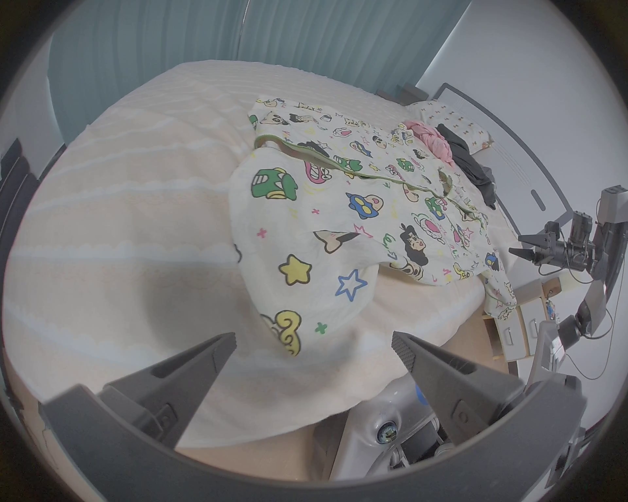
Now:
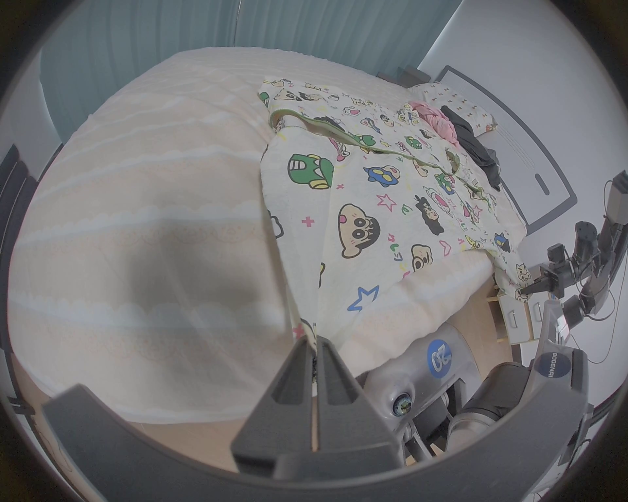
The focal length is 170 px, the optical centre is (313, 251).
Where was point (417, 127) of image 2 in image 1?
[411, 147]
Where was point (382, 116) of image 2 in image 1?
[374, 137]
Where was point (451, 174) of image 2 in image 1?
[443, 196]
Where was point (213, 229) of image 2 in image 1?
[183, 273]
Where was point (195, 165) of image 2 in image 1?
[171, 200]
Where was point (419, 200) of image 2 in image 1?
[405, 229]
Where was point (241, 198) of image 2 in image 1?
[212, 239]
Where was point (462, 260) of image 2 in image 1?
[449, 293]
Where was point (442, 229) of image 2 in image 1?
[426, 261]
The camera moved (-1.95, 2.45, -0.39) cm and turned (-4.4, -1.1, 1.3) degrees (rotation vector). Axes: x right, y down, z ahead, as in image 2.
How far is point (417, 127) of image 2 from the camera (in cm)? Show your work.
In image 1: (411, 147)
Lens distortion: too large to triangulate
Depth ~ 36.7 cm
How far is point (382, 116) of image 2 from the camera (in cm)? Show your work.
In image 1: (374, 137)
Lens distortion: too large to triangulate
Depth ~ 31.2 cm
